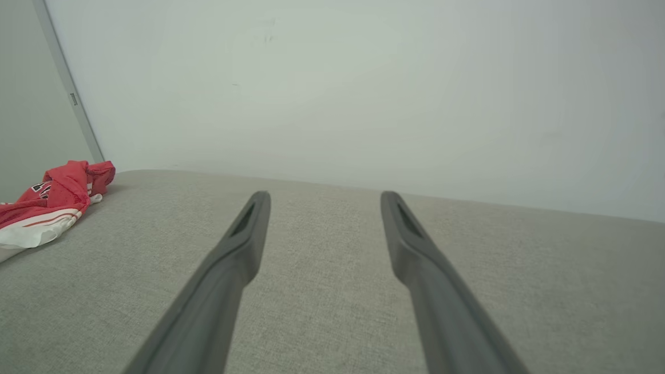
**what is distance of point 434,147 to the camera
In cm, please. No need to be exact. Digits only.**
57

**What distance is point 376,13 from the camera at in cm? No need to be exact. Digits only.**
51

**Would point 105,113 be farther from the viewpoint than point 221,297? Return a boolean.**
true

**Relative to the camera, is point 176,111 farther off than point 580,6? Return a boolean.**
true

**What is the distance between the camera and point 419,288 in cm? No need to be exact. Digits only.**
8

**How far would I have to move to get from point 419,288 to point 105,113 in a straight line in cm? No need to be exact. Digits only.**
109

